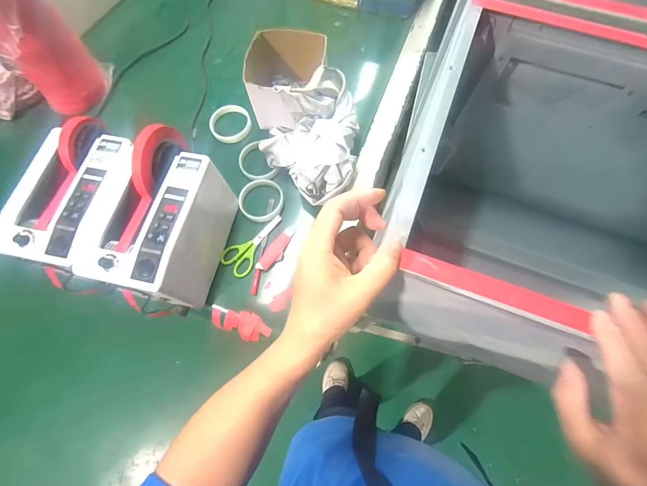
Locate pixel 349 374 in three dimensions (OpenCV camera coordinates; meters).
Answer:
(0.095, 0.489, 1.147)

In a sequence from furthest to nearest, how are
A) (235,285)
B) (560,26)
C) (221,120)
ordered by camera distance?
(221,120) → (235,285) → (560,26)

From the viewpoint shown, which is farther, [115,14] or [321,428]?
[115,14]

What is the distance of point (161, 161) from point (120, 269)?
0.170m

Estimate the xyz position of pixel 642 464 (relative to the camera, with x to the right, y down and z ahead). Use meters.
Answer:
(0.191, 0.132, 0.184)

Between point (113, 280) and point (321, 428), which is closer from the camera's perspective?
point (113, 280)

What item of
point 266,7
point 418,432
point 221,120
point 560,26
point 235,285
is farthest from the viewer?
point 418,432

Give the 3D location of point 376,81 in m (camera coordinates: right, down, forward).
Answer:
(0.144, -0.436, 0.834)

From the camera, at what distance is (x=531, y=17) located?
0.314 metres

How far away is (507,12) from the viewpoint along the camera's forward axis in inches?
12.47

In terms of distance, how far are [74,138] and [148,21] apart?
0.513 metres

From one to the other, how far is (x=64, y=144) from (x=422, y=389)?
47.46 inches

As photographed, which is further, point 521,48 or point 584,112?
point 584,112

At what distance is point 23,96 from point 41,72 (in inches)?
6.06

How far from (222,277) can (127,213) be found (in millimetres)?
177

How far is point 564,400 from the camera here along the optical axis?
22.2cm

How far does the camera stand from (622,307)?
20.6 centimetres

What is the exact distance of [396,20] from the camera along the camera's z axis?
0.741 m

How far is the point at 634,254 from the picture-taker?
545 mm

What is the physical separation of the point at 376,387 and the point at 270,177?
0.888 m

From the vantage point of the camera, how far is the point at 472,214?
21.66 inches

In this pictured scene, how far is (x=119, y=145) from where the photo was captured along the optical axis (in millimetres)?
478

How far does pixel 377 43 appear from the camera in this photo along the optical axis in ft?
2.575
